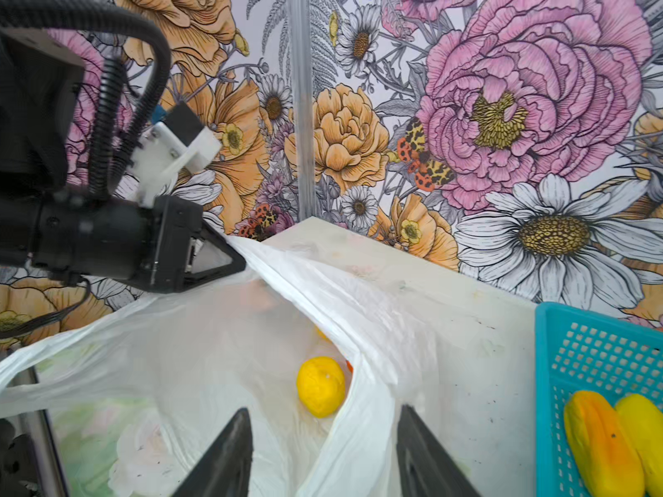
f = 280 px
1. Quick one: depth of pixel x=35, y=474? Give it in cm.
Looks like 30.2 cm.
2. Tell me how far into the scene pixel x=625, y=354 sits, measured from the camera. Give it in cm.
Roughly 38.4 cm from the viewpoint.
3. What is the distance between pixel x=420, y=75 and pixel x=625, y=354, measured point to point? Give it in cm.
Somewhere around 54.9 cm.
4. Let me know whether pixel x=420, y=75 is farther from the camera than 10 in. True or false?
true
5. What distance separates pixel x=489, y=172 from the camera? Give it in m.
Somewhere near 0.566 m.
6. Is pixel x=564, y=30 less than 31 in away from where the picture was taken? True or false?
true
